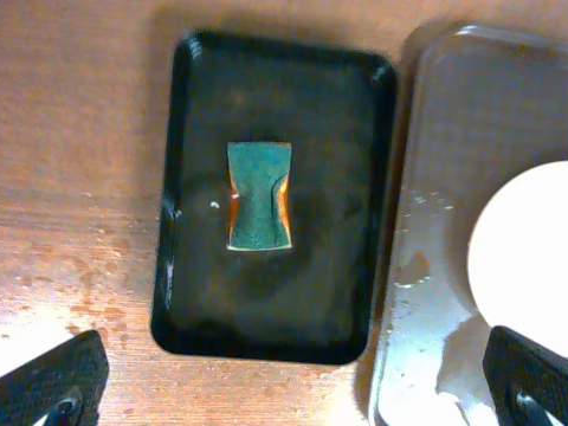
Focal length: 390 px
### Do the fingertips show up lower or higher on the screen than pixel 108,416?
Higher.

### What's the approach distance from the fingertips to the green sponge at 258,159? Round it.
0.25 m.

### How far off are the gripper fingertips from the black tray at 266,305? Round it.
0.28 m.

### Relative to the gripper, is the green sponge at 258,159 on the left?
Yes.

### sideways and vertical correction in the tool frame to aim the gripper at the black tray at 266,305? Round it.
0.03 m left / 0.17 m down.

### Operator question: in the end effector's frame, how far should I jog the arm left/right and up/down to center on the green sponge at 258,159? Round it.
0.03 m left / 0.03 m down.

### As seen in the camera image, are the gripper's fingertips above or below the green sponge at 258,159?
Below.

